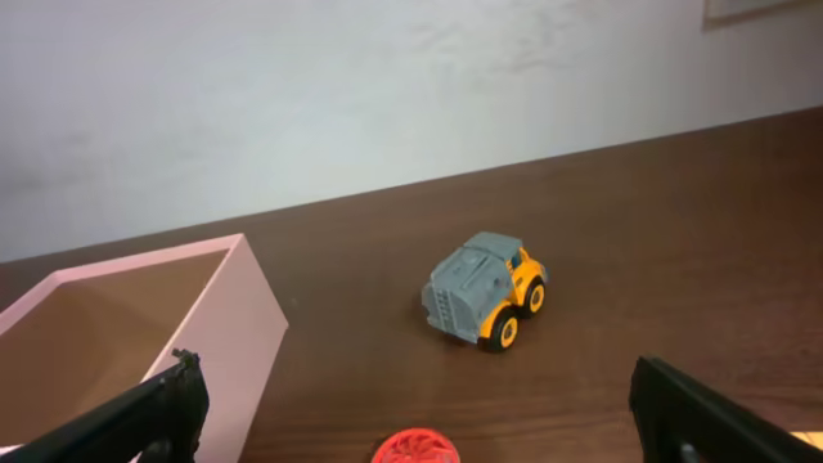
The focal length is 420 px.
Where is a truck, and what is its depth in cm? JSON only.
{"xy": [484, 290], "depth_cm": 28.4}
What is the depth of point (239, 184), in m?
0.647
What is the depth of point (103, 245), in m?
0.690
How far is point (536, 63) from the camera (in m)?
0.548
